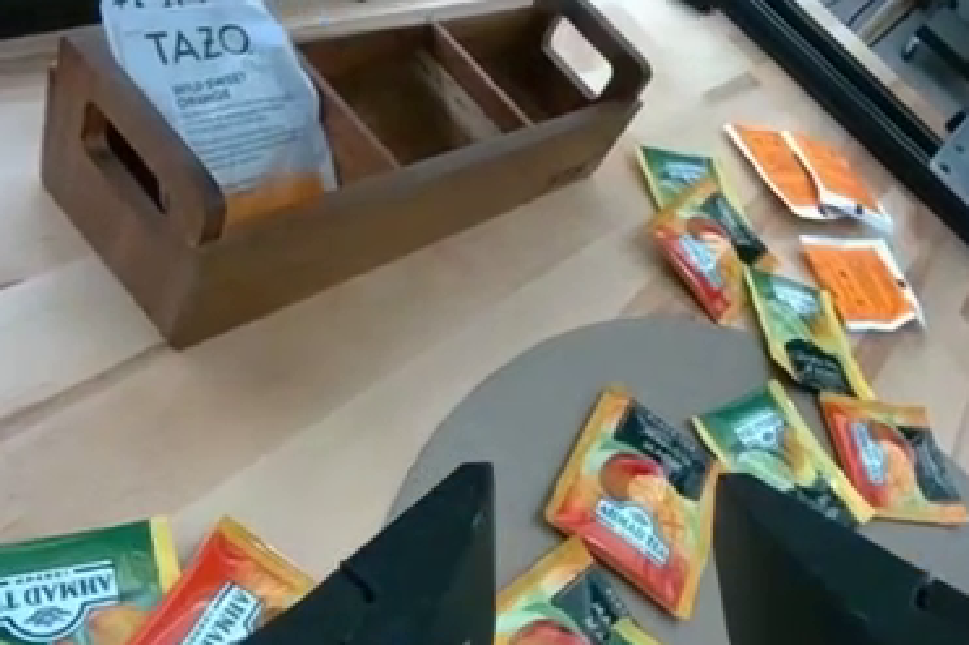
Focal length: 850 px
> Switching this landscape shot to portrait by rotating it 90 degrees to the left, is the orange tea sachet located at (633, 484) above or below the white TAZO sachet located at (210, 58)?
Above.
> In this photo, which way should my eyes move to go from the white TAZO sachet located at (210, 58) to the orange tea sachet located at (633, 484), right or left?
Right.
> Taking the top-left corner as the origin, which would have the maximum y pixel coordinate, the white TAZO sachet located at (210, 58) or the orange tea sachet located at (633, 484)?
The orange tea sachet.
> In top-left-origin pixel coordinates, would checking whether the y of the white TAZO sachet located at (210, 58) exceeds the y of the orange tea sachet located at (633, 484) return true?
No.
